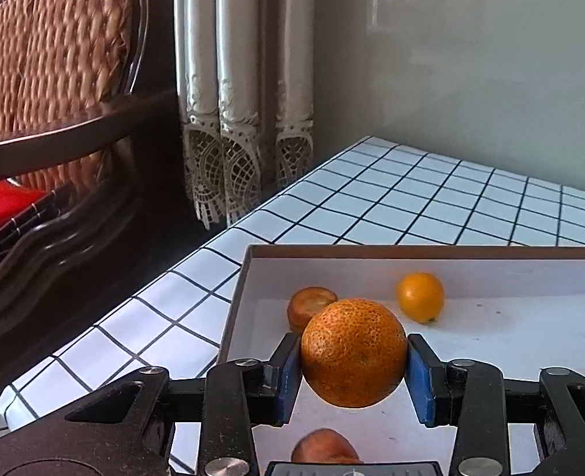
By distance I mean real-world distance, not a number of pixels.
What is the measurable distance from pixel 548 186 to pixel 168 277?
0.445 m

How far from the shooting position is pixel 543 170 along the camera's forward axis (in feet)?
1.622

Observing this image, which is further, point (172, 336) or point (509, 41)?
point (509, 41)

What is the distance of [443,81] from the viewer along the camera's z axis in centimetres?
52.6

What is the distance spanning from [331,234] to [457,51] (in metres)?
0.320

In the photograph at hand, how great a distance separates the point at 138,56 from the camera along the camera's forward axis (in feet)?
2.023

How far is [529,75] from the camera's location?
1.496 feet

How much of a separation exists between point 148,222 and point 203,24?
0.333m

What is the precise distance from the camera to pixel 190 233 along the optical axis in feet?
2.388

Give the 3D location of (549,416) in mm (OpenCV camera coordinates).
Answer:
(52, 38, 73)

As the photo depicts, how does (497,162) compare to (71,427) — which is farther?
(497,162)

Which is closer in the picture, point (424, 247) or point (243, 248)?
point (424, 247)

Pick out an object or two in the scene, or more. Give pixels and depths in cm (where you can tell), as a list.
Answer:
- small round orange fruit (420, 298): 26.6 cm
- shallow white tray (447, 253): 28.0 cm
- wooden wicker-back sofa (20, 118): 85.7 cm
- brownish cut fruit (310, 303)

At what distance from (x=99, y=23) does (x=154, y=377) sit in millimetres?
736

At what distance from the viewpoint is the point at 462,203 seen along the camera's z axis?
43.0 centimetres

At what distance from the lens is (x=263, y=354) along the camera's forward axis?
252 millimetres

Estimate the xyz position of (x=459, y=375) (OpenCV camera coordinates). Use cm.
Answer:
(4.1, 3.4, 9.8)

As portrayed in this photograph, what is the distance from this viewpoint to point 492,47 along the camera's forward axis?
0.468 m
